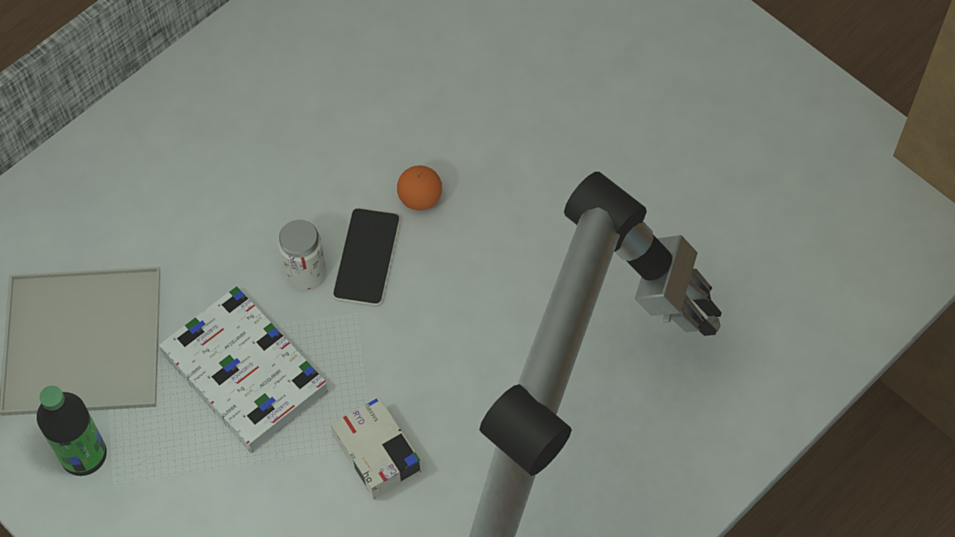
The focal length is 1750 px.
How far is the tray located at (x=82, y=338) from me, looking through this camera? No need to be exact.
Answer: 2.5 meters
Tell me the distance from the viewpoint to the jar located at (x=302, y=254). No need to be exact.
Answer: 2.5 meters
Tell me how far it is between the jar located at (x=302, y=254) and the box located at (x=376, y=447). No need to be exact.
Answer: 0.3 meters
I'd like the distance from the camera to the book located at (x=244, y=369). No need to be exact.
Answer: 2.5 meters
